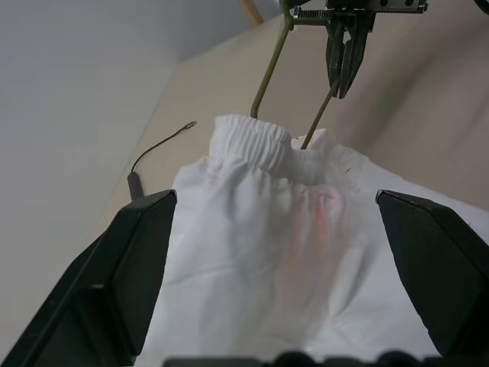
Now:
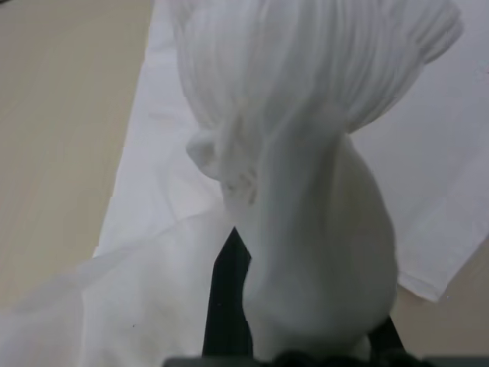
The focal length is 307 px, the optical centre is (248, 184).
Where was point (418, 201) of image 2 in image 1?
[373, 244]
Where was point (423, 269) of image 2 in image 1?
[375, 280]
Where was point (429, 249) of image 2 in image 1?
[378, 269]
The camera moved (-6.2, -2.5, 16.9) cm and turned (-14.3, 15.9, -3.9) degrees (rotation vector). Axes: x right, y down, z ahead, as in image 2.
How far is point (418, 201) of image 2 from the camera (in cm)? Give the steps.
Same point in image 1: (373, 244)
Lens distortion: small
Corrected for the turn = (373, 244) rotated by (14.3, -15.9, 3.9) degrees = (279, 170)
Disparity in x = 279 − 418 = -139 px
Pixels from centre = 279 − 248 = 31 px
Depth = (focal length × move right − pixels from centre × move ahead) / disparity = (307 × (-6.2) − 31 × 16.9) / (-139) = (-1903.4 − 523.9) / (-139) = -2427.3 / (-139) = 17.5 cm
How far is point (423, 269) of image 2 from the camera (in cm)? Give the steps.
Same point in image 1: (375, 280)
Lens distortion: small
Corrected for the turn = (375, 280) rotated by (14.3, -15.9, 3.9) degrees = (276, 201)
Disparity in x = 276 − 423 = -147 px
Pixels from centre = 276 − 248 = 28 px
Depth = (focal length × move right − pixels from centre × move ahead) / disparity = (307 × (-6.2) − 28 × 16.9) / (-147) = (-1903.4 − 473.2) / (-147) = -2376.6 / (-147) = 16.2 cm
